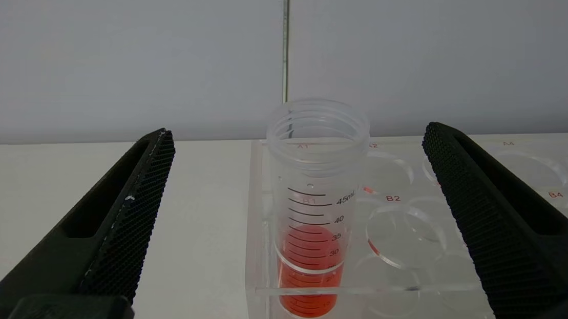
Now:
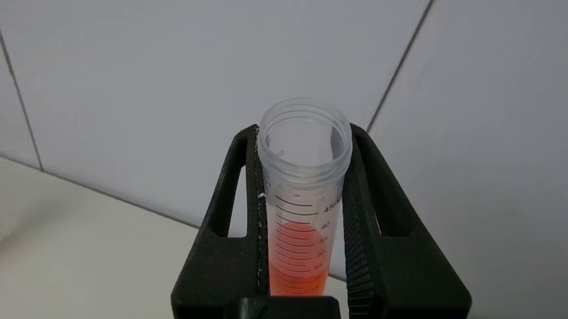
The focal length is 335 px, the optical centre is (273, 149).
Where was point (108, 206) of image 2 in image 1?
out of view
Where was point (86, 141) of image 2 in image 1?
out of view
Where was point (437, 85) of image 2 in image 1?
out of view
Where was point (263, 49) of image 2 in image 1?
out of view
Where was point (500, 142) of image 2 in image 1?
out of view
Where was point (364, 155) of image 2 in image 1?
on the gripper
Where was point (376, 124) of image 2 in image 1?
out of view
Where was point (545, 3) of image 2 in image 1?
out of view
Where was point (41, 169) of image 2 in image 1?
out of view
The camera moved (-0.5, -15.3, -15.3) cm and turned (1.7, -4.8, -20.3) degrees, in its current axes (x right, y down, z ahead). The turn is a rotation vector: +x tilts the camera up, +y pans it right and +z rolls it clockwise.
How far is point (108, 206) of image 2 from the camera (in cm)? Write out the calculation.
Same point in image 1: out of view, so can't triangulate
Depth by eye ~ 45.3 cm
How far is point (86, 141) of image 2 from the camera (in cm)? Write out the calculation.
Same point in image 1: out of view, so can't triangulate
Depth by eye ~ 41.8 cm
